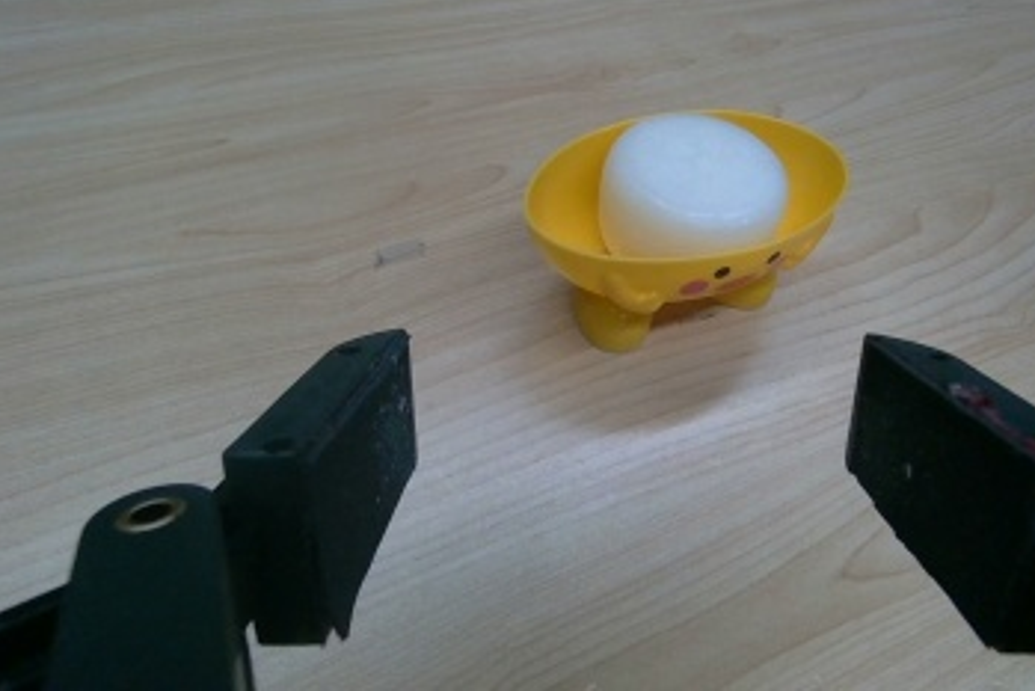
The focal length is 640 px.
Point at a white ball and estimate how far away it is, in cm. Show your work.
Position in the image: (692, 185)
Opposite edges: (603, 185), (787, 185)
Span in pixels = 787 − 603 = 184 px
Physical span ≈ 6.3 cm
Distance from the camera = focal length × physical span / span in pixels = 640 × 6.3 / 184 = 21.9 cm
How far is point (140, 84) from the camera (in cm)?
32.0
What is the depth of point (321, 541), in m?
0.07
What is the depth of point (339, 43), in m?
0.36
